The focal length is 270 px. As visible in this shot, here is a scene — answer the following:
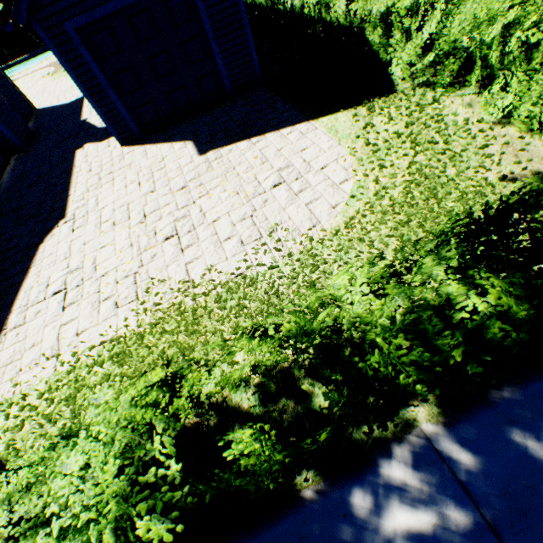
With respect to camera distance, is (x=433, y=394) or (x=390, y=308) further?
(x=433, y=394)

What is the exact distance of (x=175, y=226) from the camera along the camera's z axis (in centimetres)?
581

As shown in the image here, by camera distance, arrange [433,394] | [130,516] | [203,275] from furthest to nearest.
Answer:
[203,275], [433,394], [130,516]

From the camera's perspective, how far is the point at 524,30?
4.21m

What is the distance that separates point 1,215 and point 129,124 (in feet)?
15.8

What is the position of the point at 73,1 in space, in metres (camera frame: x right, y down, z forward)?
(-4.75, -6.48, 6.51)

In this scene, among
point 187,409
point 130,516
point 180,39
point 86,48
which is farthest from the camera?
point 180,39

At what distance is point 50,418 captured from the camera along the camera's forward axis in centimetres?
392

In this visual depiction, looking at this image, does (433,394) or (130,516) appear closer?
(130,516)

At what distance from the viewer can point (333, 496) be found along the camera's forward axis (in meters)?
2.61

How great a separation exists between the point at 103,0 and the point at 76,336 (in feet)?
26.5

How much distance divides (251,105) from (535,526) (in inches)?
387

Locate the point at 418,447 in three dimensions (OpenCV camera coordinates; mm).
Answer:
(1441, 1724, 2658)

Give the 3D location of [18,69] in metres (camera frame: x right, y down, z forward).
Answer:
(-29.11, -23.26, 31.20)

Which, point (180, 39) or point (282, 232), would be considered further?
point (180, 39)

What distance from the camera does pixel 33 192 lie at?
8719 mm

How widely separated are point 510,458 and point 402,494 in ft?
3.34

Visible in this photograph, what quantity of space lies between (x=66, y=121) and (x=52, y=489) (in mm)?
15294

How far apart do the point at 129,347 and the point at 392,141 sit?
20.5 feet

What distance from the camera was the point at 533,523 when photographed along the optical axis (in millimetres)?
2205

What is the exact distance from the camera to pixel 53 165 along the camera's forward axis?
9633mm

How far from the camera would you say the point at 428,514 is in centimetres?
238

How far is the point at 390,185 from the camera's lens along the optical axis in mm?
4836
